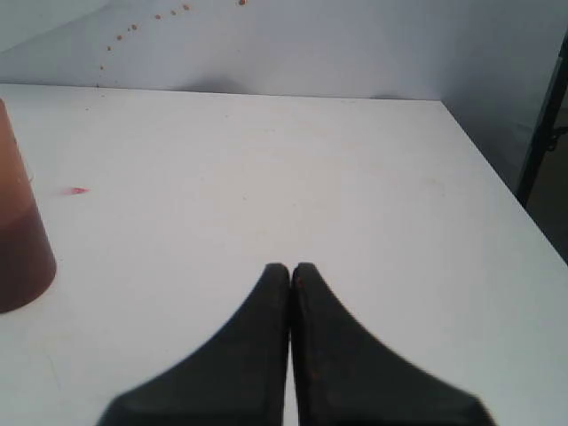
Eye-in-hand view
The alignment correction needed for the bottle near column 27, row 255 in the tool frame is 19 centimeters to the left and 8 centimeters down.
